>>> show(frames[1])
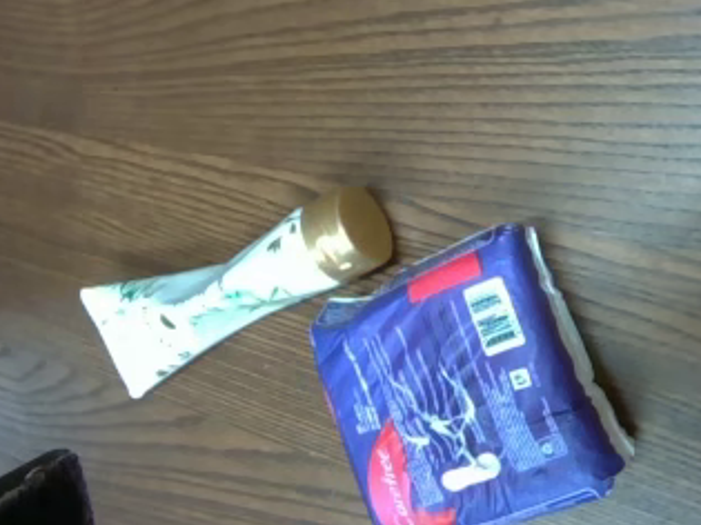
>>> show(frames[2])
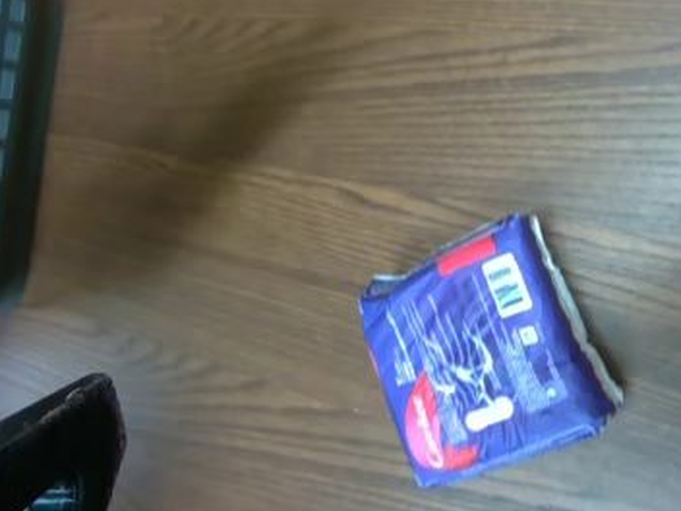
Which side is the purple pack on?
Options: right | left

right

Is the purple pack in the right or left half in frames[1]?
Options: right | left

right

